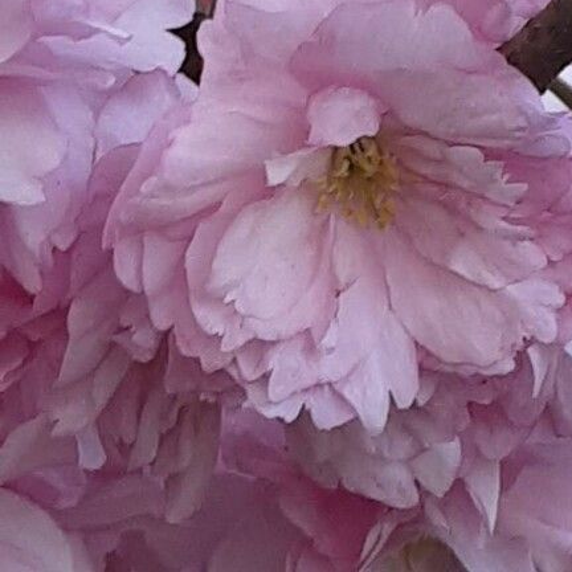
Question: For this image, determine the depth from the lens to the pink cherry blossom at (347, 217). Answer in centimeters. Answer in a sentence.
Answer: The estimated depth of the pink cherry blossom at (347, 217) from the camera is 27.3 centimeters.

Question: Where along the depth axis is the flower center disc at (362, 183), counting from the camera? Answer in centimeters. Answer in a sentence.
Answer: The flower center disc at (362, 183) is at a depth of 27.1 centimeters.

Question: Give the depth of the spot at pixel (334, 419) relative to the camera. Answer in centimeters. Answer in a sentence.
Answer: In this image, the depth of the spot at pixel (334, 419) is roughly 26.3 centimeters.

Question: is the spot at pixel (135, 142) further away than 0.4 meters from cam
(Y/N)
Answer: N.

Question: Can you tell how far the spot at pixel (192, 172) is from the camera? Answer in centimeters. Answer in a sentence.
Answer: From the lens, the spot at pixel (192, 172) is about 25.9 centimeters away.

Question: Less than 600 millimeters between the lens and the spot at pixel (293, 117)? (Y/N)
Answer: Y.

